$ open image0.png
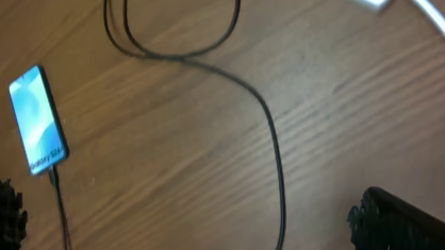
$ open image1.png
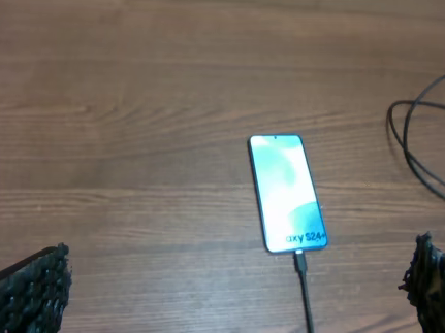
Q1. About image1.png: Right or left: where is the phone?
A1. right

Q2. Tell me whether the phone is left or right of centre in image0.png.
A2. left

